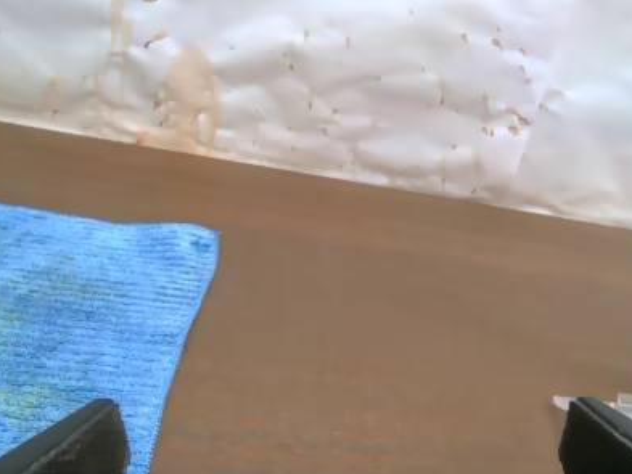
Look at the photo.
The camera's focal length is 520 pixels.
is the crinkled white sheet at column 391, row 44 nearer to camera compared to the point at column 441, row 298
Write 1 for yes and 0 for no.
0
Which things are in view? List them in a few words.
Blue cloth, stained white sheet, brown surface, gripper fingers, small whitish object
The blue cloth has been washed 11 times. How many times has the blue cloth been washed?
The blue cloth has been washed 11 times.
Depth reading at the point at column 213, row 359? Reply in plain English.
It's roughly 13.2in from the lens.
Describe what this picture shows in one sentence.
A blue cloth lies on a brown surface beside a wrinkled white sheet with brownish stains, with dark gripper fingers at the bottom corners.
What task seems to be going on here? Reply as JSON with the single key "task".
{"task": "wiping or cleaning up with a cloth"}
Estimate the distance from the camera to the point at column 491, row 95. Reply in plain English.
Close to 22.7in.
